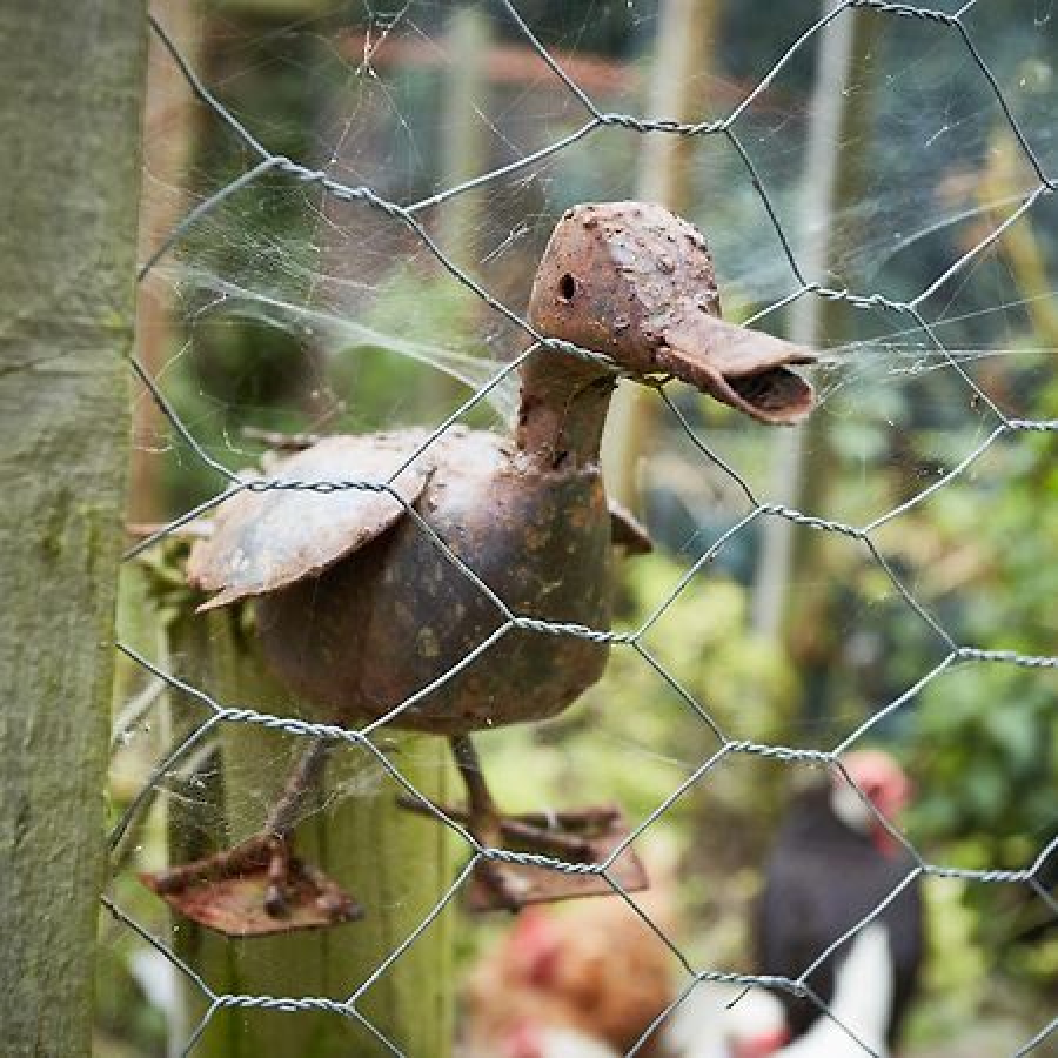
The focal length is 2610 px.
farther from viewpoint the metal webbed foot seen at (546, 845) vs the duck sculpture wing seen at (309, 516): metal webbed foot
approx. length of the metal webbed foot seen at (546, 845) (millimeters): 57
length (the rusty metal duck sculpture seen at (499, 527)) (millimeters): 173
distance from camera to the rusty metal duck sculpture seen at (499, 527) (millimeters): 535
